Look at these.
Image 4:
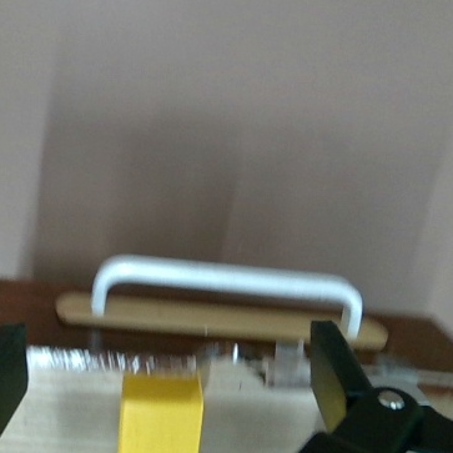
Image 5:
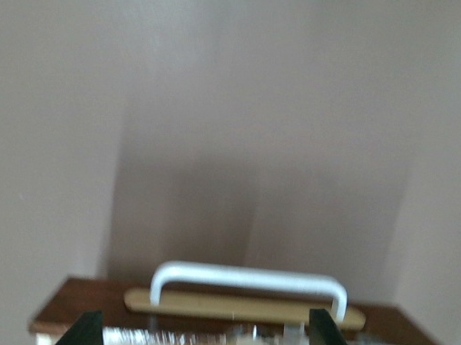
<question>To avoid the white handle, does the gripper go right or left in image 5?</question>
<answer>left</answer>
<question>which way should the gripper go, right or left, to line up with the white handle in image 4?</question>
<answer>right</answer>
